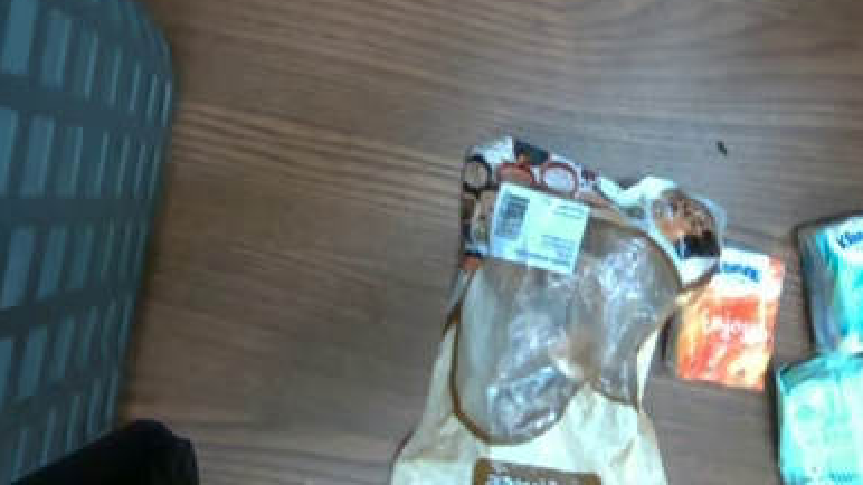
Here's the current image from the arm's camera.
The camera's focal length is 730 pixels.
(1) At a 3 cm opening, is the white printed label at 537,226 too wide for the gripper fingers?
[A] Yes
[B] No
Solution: [A]
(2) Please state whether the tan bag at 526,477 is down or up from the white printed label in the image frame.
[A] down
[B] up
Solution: [A]
